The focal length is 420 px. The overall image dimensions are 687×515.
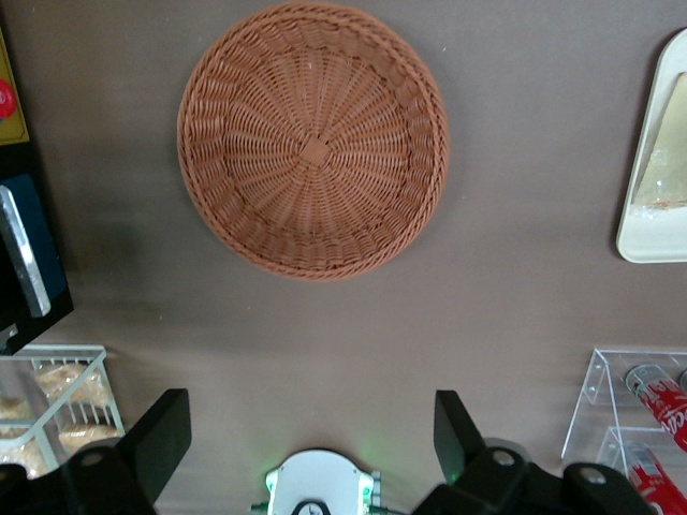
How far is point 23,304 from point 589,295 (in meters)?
0.704

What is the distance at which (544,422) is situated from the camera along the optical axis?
65.8cm

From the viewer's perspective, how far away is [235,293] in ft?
1.934

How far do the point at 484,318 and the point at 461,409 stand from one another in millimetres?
481

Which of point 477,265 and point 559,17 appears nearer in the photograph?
point 559,17

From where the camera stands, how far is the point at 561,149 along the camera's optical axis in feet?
1.589

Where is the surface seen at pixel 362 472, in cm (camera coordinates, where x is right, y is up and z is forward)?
(2.7, -35.9, 71.1)

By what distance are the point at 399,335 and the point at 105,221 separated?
433mm

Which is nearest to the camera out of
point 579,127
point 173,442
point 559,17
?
point 173,442

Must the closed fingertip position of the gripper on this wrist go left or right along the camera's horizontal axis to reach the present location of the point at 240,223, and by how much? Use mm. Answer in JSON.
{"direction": "left", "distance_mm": 117}

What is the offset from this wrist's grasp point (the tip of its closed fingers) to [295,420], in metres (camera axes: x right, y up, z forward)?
(-0.072, -0.206, 0.521)

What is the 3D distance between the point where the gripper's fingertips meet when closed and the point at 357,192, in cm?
36.9

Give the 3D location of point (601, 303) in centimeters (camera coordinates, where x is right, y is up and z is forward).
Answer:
(34.8, -5.5, 56.5)

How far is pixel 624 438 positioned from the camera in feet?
2.077

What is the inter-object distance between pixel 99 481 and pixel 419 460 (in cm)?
70.1

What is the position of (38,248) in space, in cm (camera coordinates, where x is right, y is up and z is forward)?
(-37.0, 1.8, 49.6)

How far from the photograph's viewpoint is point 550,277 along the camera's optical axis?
0.553m

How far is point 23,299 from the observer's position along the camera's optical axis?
47.2cm

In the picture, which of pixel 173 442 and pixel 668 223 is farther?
pixel 668 223

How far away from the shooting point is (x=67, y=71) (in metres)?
0.477

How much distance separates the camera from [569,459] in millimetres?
689

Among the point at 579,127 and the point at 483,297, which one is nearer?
the point at 579,127

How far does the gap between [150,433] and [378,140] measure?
416mm

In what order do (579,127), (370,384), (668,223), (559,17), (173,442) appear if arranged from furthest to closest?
(370,384), (668,223), (579,127), (559,17), (173,442)

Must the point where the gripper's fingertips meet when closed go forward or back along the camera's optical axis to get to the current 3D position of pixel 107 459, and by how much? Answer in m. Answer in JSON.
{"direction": "back", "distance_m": 0.059}

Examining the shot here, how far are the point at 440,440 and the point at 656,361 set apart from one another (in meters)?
0.625

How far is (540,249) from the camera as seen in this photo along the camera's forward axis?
537mm
